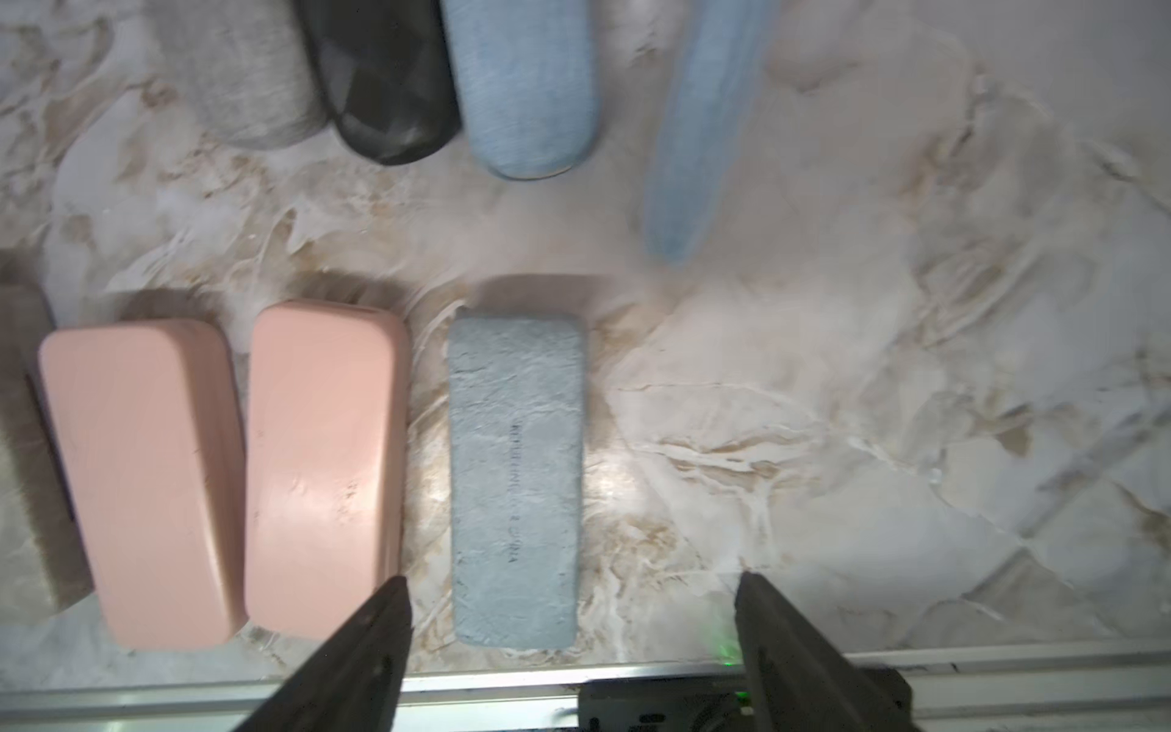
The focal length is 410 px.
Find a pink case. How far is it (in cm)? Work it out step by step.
Position in the image: (331, 354)
Opposite edges: (315, 637), (333, 304)
Apparent size = sqrt((333 - 315)^2 + (637 - 304)^2) = 333 px
True size ≈ 16.3 cm
Depth = focal length * true size / apparent size = 410 * 16.3 / 333 = 20.1 cm
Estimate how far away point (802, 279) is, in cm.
21.6
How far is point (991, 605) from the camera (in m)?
0.245
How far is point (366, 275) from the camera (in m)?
0.217
